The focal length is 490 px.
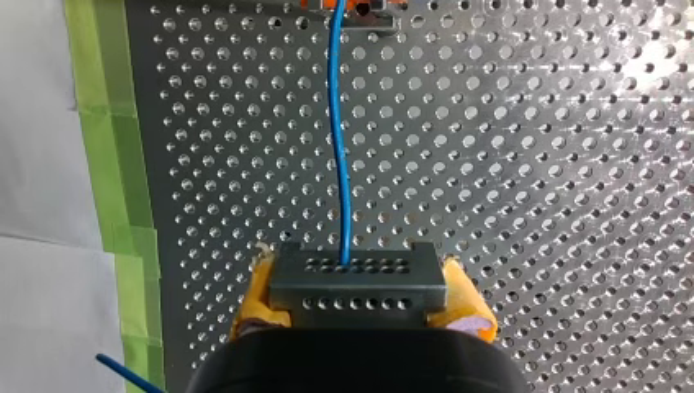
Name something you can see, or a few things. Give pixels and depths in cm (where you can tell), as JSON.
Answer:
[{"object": "orange fitting", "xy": [352, 5]}, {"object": "perforated table", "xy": [532, 164], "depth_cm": 35.2}, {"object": "blue cable", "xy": [337, 123]}, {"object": "connector", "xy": [357, 274]}]

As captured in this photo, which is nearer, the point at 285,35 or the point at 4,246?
the point at 285,35

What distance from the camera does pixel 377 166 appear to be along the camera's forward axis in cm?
37.0

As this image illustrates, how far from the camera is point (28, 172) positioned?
0.42 metres

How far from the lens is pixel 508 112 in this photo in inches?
13.54

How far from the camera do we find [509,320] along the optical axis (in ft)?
1.28

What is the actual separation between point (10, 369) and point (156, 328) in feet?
0.63

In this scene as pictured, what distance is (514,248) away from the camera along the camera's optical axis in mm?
372

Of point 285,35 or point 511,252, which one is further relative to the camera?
point 511,252

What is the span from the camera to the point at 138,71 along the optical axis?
1.236 ft

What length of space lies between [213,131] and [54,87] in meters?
0.13

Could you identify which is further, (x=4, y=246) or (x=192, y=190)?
(x=4, y=246)

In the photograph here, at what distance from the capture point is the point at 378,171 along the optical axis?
1.216 feet

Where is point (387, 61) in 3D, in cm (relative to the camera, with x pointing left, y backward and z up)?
(-2.7, -34.6, 10.4)

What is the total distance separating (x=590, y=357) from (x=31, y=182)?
0.48 metres

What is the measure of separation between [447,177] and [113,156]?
0.877 feet

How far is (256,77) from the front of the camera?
0.36 m

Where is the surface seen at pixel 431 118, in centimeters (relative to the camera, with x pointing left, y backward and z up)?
(-5.9, -35.3, 6.6)
